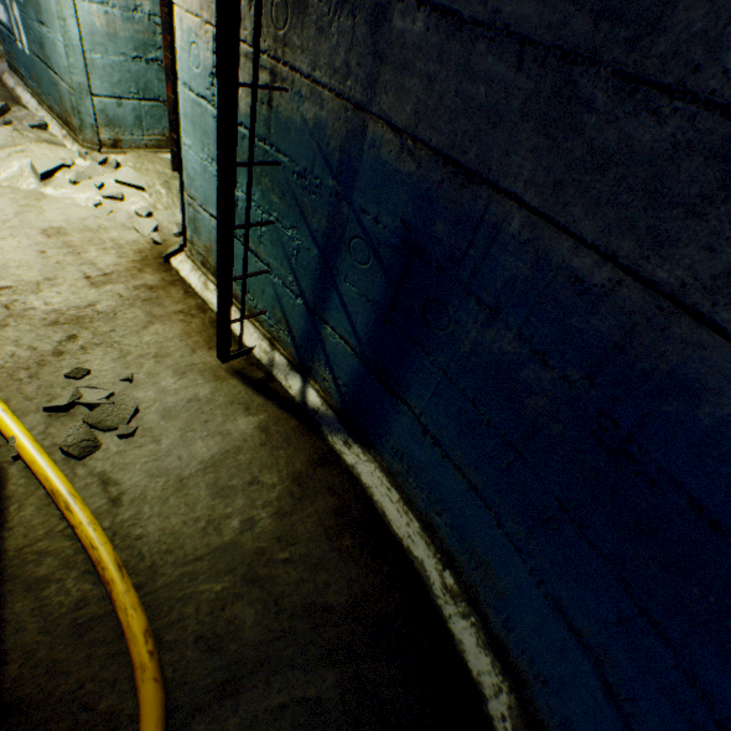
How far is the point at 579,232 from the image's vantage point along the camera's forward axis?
104cm

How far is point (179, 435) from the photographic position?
83.1 inches

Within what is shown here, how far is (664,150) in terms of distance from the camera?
0.86 metres

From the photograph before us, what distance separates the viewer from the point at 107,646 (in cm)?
145

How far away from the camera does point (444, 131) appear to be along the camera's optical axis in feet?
4.16

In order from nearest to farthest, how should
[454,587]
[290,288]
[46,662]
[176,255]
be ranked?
[46,662] < [454,587] < [290,288] < [176,255]

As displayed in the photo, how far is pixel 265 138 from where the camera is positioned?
75.7 inches

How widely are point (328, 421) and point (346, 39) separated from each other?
1747 mm

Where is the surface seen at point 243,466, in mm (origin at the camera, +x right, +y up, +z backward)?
(-635, -526, -2077)

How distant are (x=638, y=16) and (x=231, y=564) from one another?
2.19 metres

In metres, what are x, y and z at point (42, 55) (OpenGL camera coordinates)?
(-3.00, 2.89, -3.73)

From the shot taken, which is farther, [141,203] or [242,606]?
[141,203]

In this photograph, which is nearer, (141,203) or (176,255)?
(176,255)

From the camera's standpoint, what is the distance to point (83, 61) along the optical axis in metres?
3.34

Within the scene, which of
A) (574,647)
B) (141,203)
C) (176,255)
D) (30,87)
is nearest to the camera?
(574,647)

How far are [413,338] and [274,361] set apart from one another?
1.18m

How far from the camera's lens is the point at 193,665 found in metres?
1.47

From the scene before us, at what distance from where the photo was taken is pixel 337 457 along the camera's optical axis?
7.40ft

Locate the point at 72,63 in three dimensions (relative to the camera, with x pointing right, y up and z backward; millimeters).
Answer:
(-2455, 2531, -3356)

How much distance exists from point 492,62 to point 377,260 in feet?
2.51

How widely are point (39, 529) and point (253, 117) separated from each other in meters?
1.94

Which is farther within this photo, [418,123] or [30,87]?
[30,87]

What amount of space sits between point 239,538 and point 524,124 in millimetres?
1922
